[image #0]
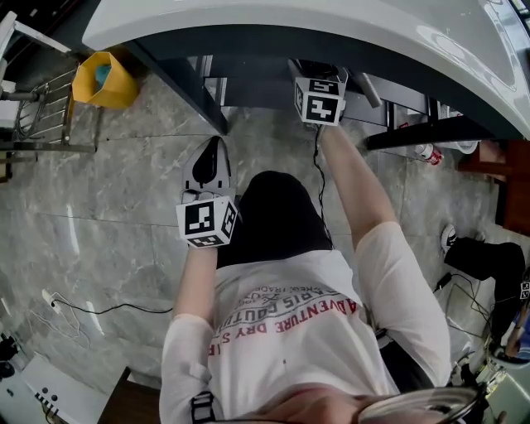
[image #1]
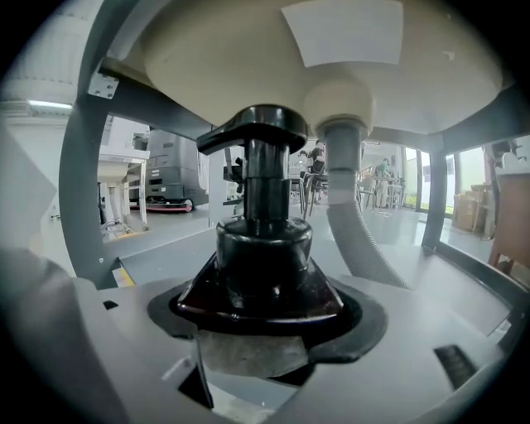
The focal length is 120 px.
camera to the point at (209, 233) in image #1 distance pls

30.3 cm

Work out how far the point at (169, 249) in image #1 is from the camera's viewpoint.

19.9 cm

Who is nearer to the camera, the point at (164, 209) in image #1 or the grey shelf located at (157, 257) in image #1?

the grey shelf located at (157, 257) in image #1

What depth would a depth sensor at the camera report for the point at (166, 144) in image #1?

99.3 cm

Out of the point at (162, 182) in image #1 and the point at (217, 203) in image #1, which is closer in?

the point at (217, 203) in image #1

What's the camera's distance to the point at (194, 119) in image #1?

26.4 cm

